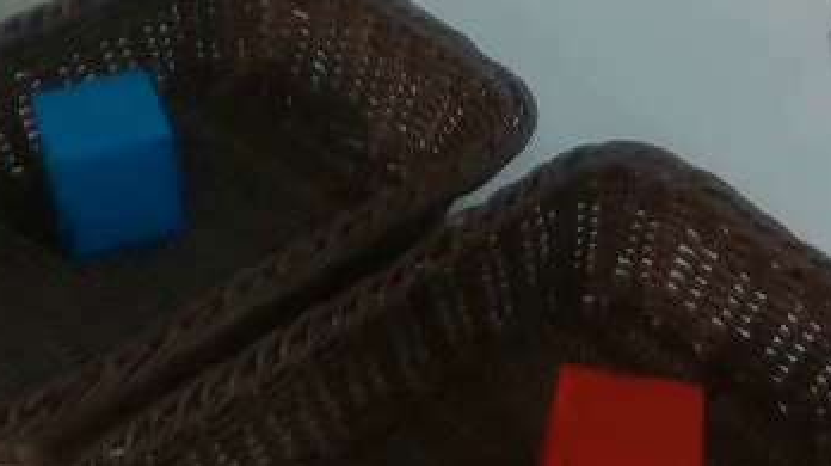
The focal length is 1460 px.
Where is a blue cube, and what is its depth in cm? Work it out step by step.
Pixel: (103, 132)
Opposite edges: (91, 80), (130, 245)
Apparent size = √((130 − 91)² + (245 − 80)²) = 170 px
True size ≈ 6.9 cm
Depth = focal length × true size ÷ apparent size = 1460 × 6.9 ÷ 170 = 59.3 cm
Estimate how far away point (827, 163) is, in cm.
67.3
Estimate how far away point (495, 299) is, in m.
0.569
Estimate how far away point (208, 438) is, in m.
0.505
